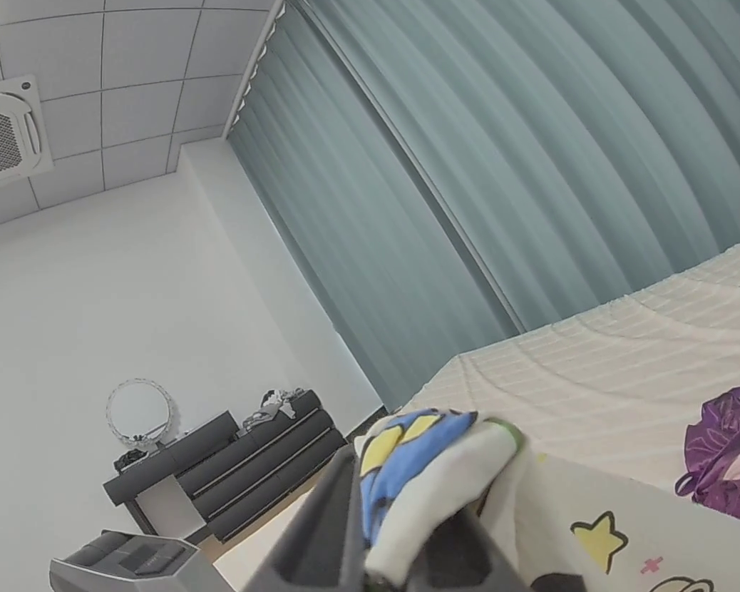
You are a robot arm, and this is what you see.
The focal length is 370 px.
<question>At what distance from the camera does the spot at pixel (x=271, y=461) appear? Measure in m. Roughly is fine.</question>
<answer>2.52 meters</answer>
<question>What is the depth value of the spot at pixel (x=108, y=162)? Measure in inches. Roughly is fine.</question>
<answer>99 inches</answer>
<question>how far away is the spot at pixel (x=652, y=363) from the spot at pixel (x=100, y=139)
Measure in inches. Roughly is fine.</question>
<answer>132 inches</answer>
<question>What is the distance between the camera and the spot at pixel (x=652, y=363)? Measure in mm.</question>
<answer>733 millimeters</answer>
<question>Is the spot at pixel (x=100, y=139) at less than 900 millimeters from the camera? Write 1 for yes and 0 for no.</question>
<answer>0</answer>
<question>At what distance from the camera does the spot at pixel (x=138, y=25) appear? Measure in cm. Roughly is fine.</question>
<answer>159 centimeters</answer>
